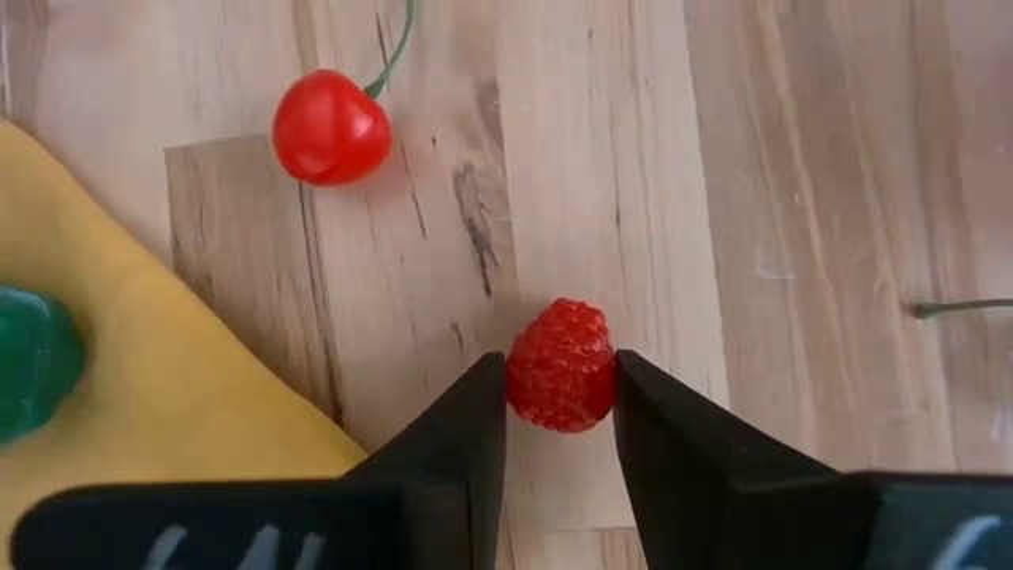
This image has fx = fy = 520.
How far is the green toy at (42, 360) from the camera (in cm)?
11.2
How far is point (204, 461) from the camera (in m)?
0.109
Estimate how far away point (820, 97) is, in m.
0.113
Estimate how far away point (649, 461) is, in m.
0.080
